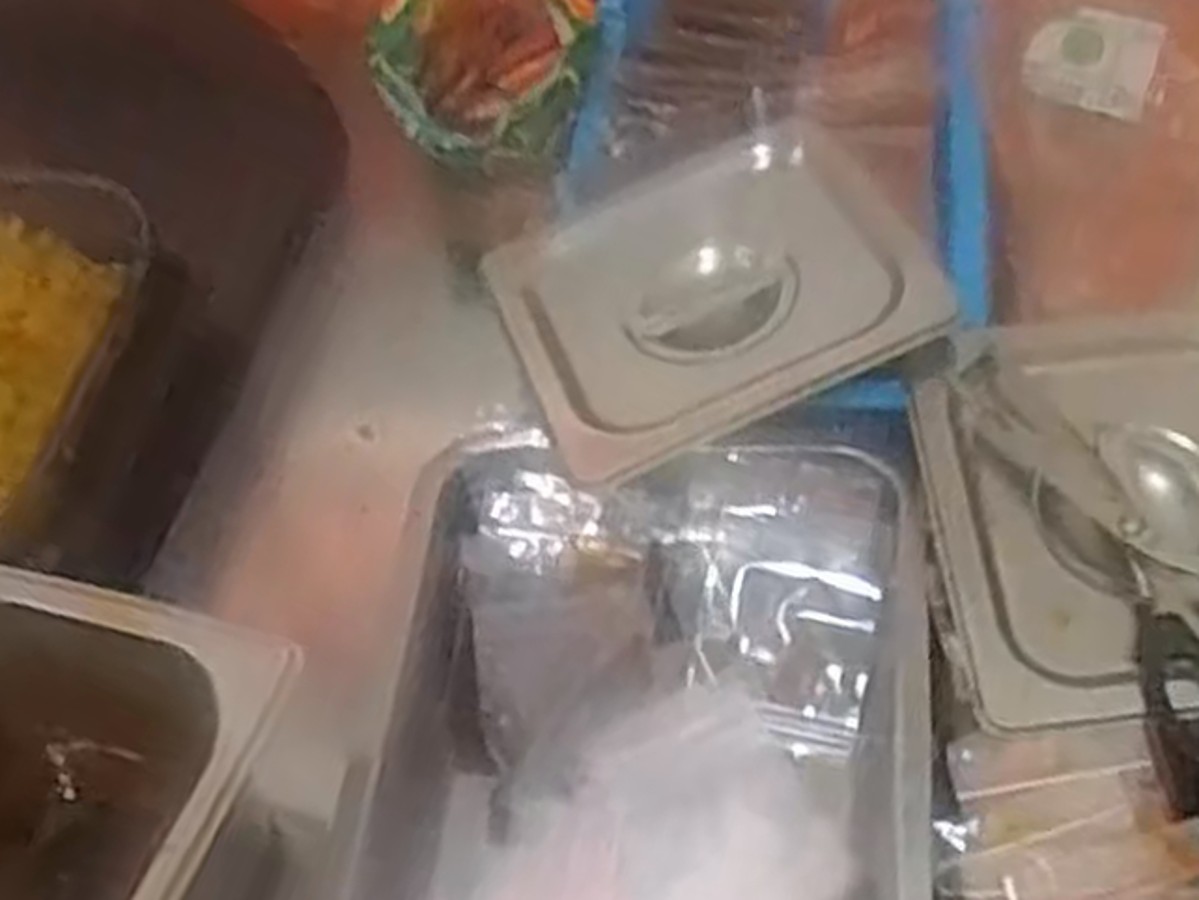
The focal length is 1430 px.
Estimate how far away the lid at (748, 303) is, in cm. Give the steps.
Edges: (527, 378), (897, 211)
Physical size ≈ 17.5 cm
Size in the image = √((897 - 527)² + (378 - 211)²) = 406 px
Depth = focal length × physical size / size in the image = 1430 × 17.5 / 406 = 61.6 cm
